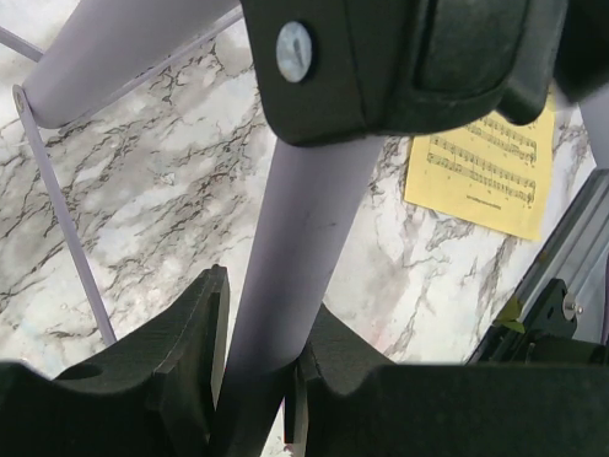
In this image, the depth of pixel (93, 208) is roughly 22.7 centimeters.
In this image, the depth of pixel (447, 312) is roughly 41.1 centimeters.
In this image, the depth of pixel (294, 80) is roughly 5.6 centimeters.
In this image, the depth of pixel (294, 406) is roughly 10.3 centimeters.
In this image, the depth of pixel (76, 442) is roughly 4.8 centimeters.
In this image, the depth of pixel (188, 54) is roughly 25.8 centimeters.
